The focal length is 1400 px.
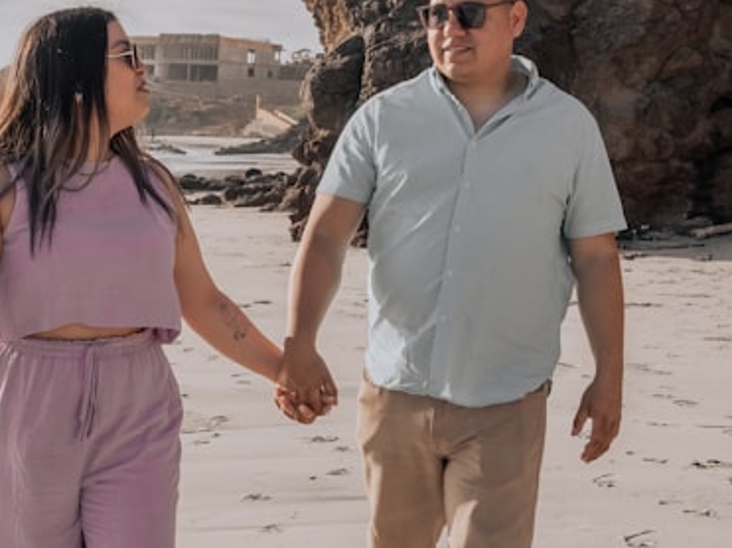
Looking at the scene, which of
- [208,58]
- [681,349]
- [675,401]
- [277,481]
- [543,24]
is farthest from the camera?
[208,58]

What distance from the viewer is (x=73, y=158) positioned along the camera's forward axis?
3.02 metres

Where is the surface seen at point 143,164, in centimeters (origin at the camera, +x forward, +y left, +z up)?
(315, 50, 25)

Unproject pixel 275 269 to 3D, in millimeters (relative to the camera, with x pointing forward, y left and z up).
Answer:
(14736, 960, 54)

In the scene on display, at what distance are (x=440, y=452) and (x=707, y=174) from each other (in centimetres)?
1570

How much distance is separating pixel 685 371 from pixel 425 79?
16.7 ft

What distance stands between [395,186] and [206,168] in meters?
35.4

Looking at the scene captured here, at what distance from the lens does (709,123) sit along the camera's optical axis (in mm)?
17975

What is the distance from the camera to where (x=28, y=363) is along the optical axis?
2.94 metres

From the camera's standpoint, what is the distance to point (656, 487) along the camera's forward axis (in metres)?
5.53

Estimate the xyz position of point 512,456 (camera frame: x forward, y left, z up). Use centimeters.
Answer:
(318, -32, -41)

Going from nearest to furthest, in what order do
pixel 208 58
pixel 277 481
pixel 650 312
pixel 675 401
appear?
pixel 277 481 → pixel 675 401 → pixel 650 312 → pixel 208 58

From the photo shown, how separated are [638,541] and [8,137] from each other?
2.78 meters

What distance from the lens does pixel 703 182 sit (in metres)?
18.3

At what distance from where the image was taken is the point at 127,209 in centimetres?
304

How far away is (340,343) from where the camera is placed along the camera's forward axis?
9090mm

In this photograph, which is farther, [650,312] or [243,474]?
[650,312]

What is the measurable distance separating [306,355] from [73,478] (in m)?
0.71

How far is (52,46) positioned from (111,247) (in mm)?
468

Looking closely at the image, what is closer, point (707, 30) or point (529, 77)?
point (529, 77)

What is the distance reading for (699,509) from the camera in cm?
522

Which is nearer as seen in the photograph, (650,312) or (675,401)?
(675,401)

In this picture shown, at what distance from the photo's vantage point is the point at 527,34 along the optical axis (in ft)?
56.0
